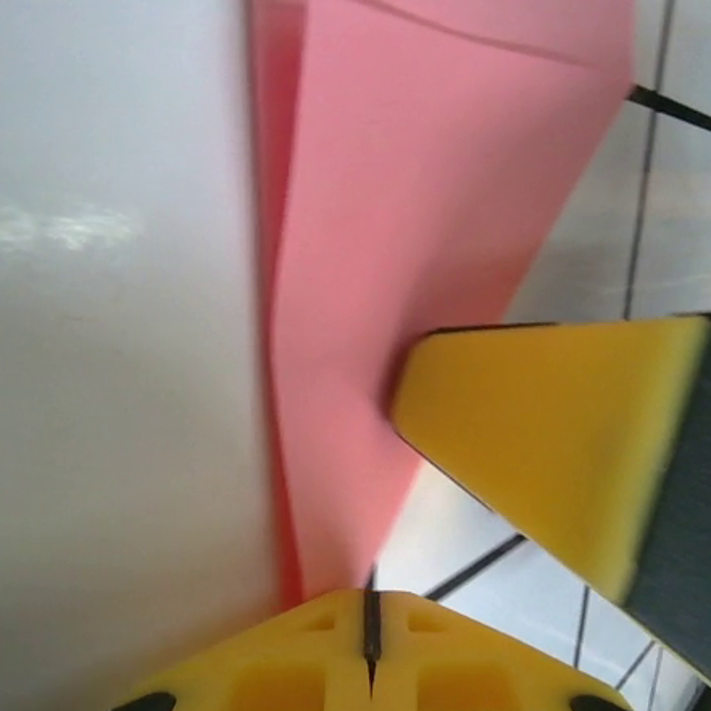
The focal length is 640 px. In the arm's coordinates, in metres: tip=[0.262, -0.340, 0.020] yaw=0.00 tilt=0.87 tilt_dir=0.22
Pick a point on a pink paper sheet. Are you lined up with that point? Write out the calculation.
Pink paper sheet: pixel (447, 124)
Spot straight below the gripper: (332, 601)
Error right in the picture ≈ 0.026 m
Error up in the picture ≈ 0.070 m
Picture right, in the arm's axes = (cos(yaw), sin(yaw)) = (cos(0.00), sin(0.00)) = (1.000, 0.000)
Picture up, in the arm's axes = (-sin(yaw), cos(yaw)) = (0.000, 1.000)
Move = error right · picture right + error up · picture up = 0.026 · (1.000, 0.000) + 0.070 · (0.000, 1.000) = (0.026, 0.070) m
Target = tip + move = (0.262, -0.340) + (0.026, 0.070) = (0.288, -0.270) m
Length of the move = √(0.026² + 0.070²) = 0.075 m
Lined up (within 0.02 m)? 0.075 ≥ 0.02, so no
